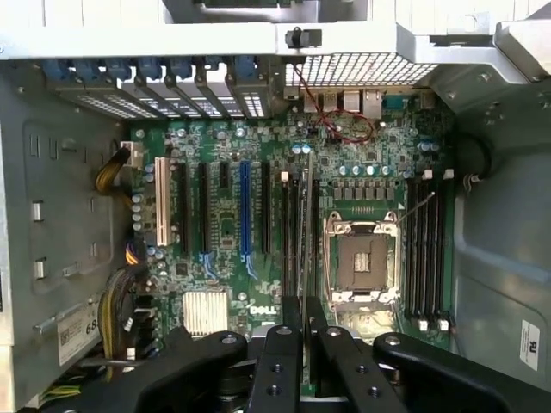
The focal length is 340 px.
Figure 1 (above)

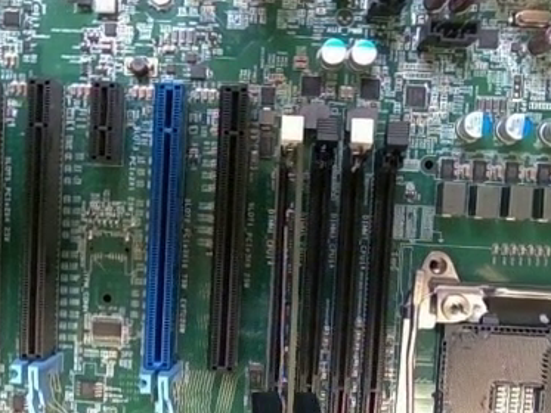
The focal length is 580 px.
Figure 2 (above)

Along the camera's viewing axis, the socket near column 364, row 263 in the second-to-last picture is 339 mm out.
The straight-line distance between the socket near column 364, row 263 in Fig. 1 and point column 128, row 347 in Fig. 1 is 235 mm.
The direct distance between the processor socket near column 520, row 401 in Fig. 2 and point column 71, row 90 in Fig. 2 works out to 178 mm.
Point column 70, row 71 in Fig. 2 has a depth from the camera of 190 mm.
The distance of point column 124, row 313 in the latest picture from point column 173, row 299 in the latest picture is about 19 mm.
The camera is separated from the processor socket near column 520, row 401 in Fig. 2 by 188 mm.
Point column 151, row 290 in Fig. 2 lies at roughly 179 mm from the camera.
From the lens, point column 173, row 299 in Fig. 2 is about 183 mm away.
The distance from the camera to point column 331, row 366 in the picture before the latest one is 91 mm.
